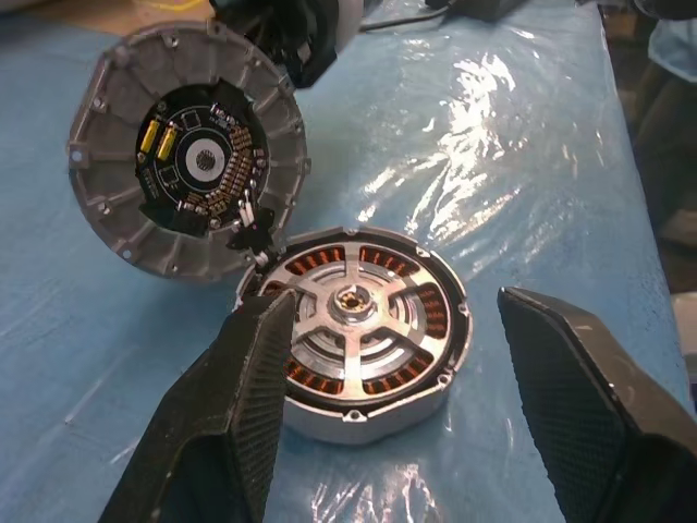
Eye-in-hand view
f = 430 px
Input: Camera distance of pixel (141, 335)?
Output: roughly 199 mm
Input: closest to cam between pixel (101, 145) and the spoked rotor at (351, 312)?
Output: pixel (101, 145)
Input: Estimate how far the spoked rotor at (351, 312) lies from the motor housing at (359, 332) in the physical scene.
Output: roughly 10 mm
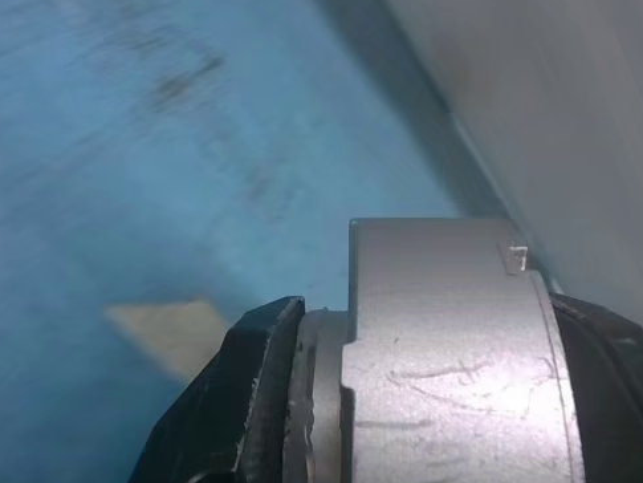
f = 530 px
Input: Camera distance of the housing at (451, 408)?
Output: roughly 64 mm
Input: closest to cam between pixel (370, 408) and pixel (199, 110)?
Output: pixel (370, 408)
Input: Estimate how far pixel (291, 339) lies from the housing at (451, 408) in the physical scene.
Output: roughly 31 mm
